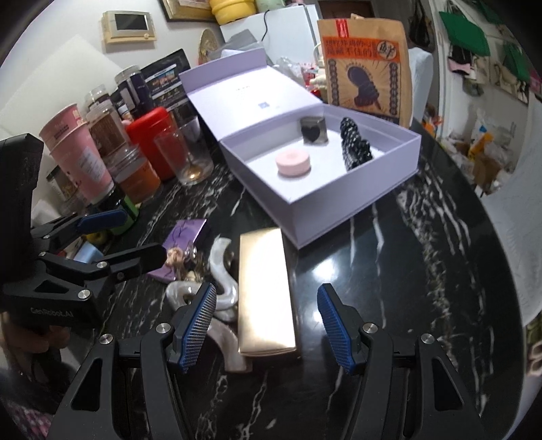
To group a napkin with the brown paper bag seen at (371, 81), which side of the photo, left or right, should it be placed on? -> right
To slide the pink round compact toward the lilac card seen at (185, 233), which way do I push it, left or right, from the camera's view? -> left
If the camera had to dodge the lilac card seen at (185, 233), which way should it dodge, right or left? -> right
